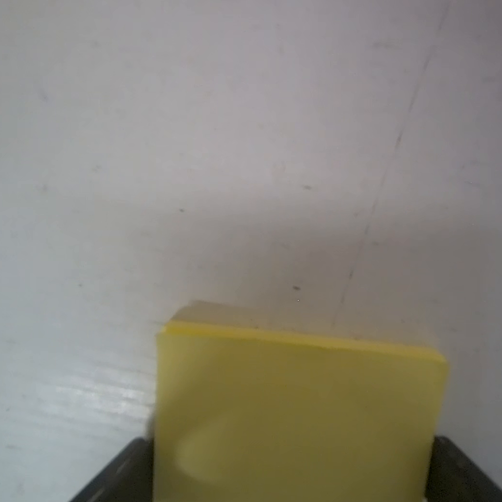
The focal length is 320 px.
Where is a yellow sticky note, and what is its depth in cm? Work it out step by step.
Pixel: (294, 422)
Endpoints: (154, 440), (430, 450)
Apparent span = sqrt((430 - 154)**2 + (450 - 440)**2) = 276 px
Actual span ~ 6.6 cm
Distance from the camera = focal length * actual span / apparent span = 320 * 6.6 / 276 = 7.7 cm
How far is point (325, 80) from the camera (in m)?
0.072
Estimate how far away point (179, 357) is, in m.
0.075
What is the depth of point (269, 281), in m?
0.079
